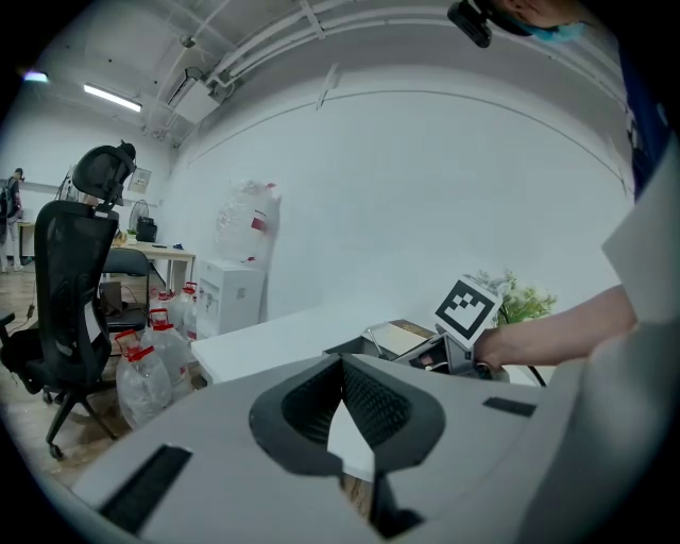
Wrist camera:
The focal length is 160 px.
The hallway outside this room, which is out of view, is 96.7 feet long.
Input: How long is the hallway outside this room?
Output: 96.7 feet
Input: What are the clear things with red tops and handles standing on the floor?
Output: Large plastic water bottles
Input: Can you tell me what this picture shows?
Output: A fisheye view from a gripper in a white-walled workspace shows a person's arm reaching toward items on a white table, with office furniture and large plastic bottles off to the left.
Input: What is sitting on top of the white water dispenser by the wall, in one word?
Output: Bottle
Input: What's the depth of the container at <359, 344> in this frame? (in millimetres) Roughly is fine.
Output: about 367 millimeters
